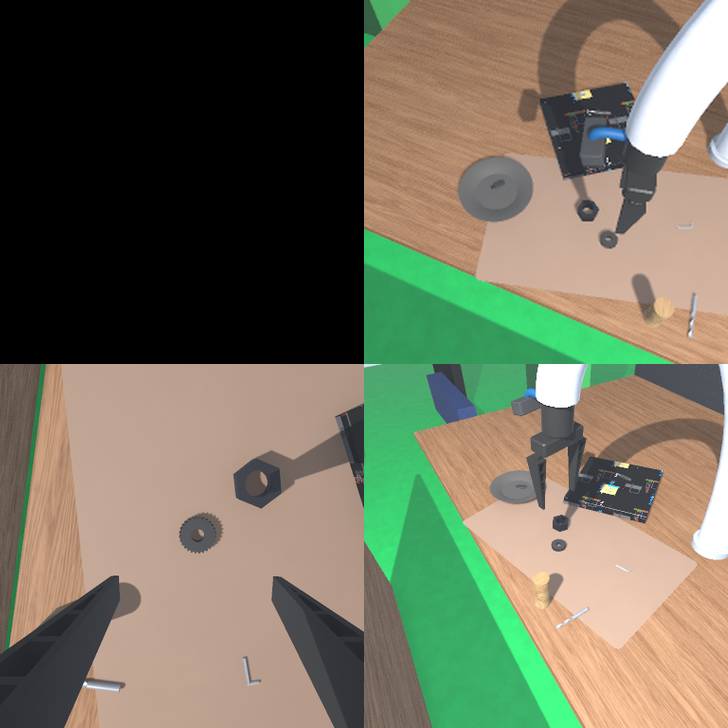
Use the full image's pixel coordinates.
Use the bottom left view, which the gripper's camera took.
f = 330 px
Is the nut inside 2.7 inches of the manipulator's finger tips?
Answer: nope
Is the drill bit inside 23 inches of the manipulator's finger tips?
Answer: yep
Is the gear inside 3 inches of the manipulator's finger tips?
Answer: nope
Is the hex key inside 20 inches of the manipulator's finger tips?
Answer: yep
